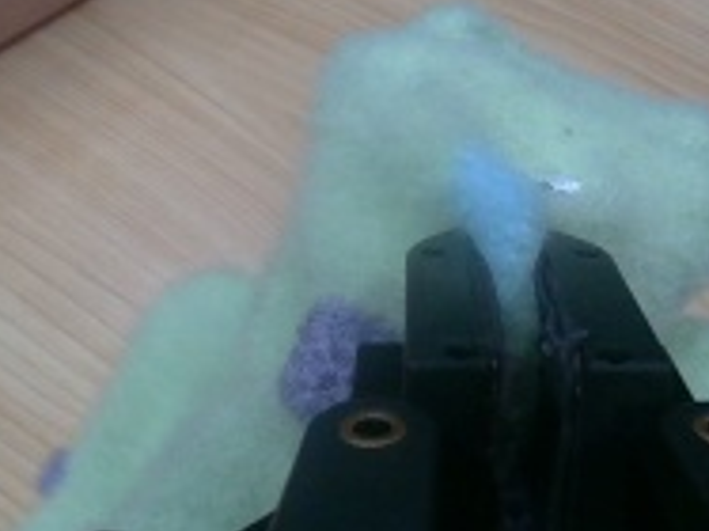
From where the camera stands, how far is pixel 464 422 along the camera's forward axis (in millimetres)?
72

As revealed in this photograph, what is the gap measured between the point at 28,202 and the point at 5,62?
7.6cm

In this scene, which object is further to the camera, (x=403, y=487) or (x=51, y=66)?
(x=51, y=66)

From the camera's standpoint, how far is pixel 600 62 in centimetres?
34.6

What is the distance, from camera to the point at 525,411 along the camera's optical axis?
8.3 centimetres

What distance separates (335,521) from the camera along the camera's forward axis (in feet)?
0.193

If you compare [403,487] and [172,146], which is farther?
[172,146]

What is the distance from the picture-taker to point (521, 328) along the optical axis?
86 mm

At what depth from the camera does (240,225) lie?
0.288m

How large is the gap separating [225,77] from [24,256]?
106 millimetres

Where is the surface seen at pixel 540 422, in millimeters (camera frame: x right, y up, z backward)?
(19, -16, -81)

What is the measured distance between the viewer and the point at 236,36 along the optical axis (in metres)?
0.348

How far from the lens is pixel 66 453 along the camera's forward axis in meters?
0.236

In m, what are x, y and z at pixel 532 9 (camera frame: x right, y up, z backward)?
(0.081, 0.115, -0.366)

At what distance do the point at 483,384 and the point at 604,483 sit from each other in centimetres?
1.5

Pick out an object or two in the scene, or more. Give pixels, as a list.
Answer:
- pale green mitten [509, 153]

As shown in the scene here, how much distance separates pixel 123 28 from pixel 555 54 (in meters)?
0.181
